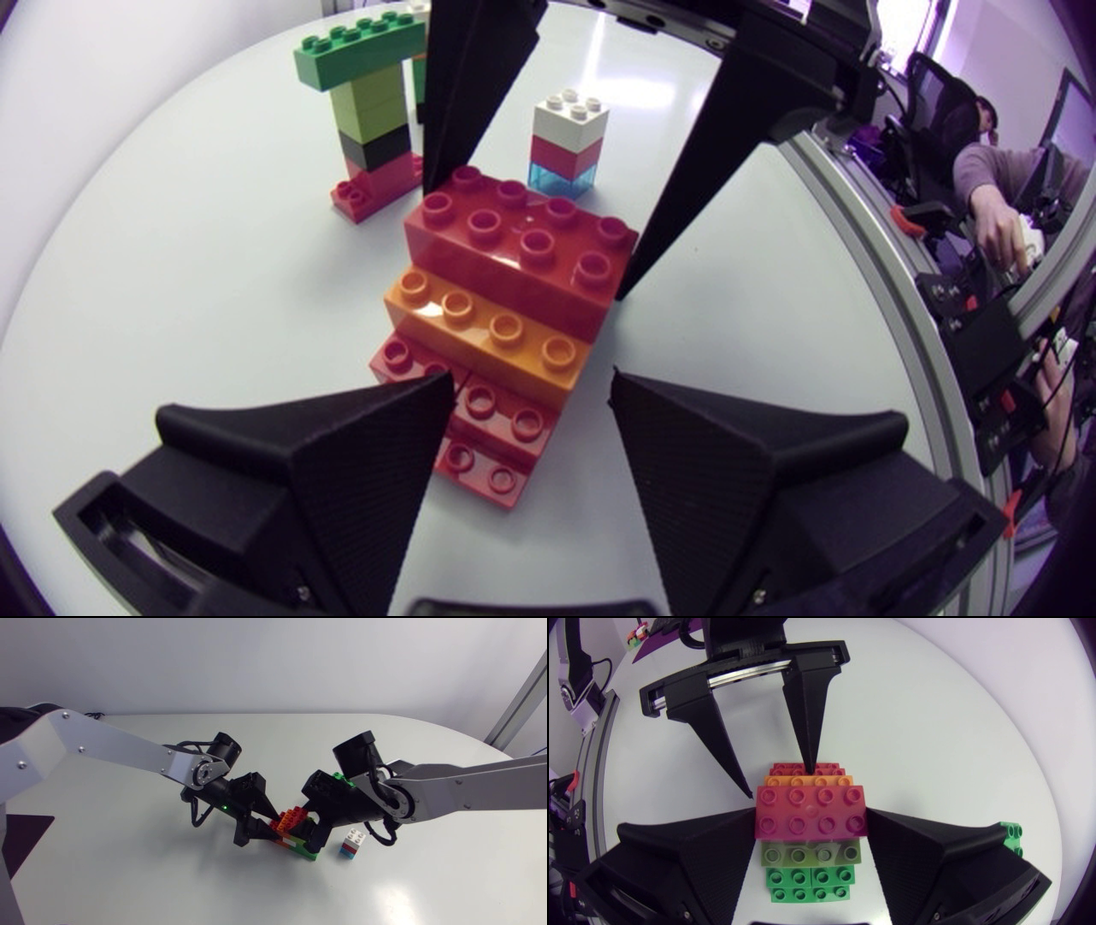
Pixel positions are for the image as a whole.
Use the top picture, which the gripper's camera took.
State how much farther from the camera pixel <598, 184> is than pixel <815, 58>. Report lengths in metres. Reply in plain English.
Pixel <598, 184> is 0.185 metres farther back.
closest to cam between the top red brick at pixel <521, 240> and pixel <368, 115>? Reply in plain English.
The top red brick at pixel <521, 240> is closer.
From where this photo was taken, how far away is pixel <398, 105> in metres? Reply in plain English.
About 0.185 metres from the camera.
Pixel <613, 570> — depth in metres? Reply in plain English.
Maybe 0.112 metres.
Is pixel <555, 382> nearer than 0.25 metres to the camera or not? Return a boolean.
True
